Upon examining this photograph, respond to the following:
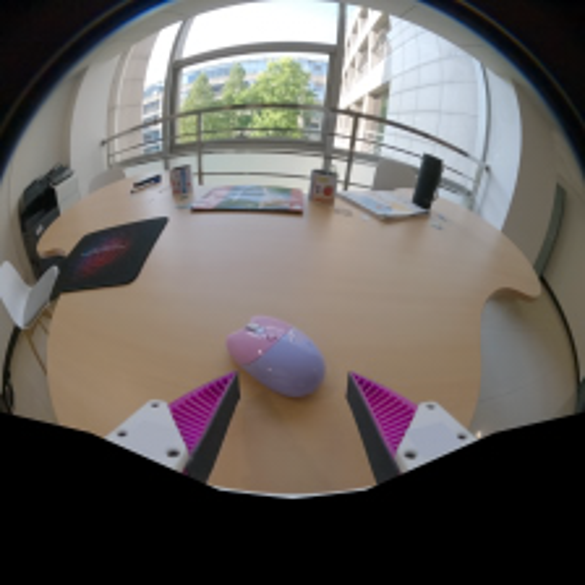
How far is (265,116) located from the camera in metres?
1.459

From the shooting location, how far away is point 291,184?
6.003 ft

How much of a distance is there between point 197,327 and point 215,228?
0.828 ft

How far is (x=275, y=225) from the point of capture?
0.452 metres

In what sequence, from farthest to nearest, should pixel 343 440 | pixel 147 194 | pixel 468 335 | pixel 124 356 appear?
1. pixel 147 194
2. pixel 468 335
3. pixel 124 356
4. pixel 343 440

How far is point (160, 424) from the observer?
0.253 ft

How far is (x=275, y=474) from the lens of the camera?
0.142m

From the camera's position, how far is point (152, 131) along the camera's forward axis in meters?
1.507

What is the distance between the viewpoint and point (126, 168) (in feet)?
5.750

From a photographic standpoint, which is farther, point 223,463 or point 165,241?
point 165,241

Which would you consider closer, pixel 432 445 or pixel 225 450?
pixel 432 445

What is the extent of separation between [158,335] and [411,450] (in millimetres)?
267

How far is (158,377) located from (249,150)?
1.963 m

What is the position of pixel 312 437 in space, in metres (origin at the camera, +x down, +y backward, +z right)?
(0.128, -0.170, 0.017)

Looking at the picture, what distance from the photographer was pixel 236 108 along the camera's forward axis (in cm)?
136.6

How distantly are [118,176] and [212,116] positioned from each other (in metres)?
0.938

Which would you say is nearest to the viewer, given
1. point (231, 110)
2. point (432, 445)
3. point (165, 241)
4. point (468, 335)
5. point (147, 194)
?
point (432, 445)

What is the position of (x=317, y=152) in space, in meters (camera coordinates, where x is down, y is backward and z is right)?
(-1.160, -1.650, 0.204)

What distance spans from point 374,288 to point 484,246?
59.3 centimetres

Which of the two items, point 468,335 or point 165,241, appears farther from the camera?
point 165,241

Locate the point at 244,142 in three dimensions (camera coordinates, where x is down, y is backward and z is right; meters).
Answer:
(-1.285, -1.628, -0.419)

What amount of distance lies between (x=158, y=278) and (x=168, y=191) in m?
0.494

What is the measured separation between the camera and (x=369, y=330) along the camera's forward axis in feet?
0.880
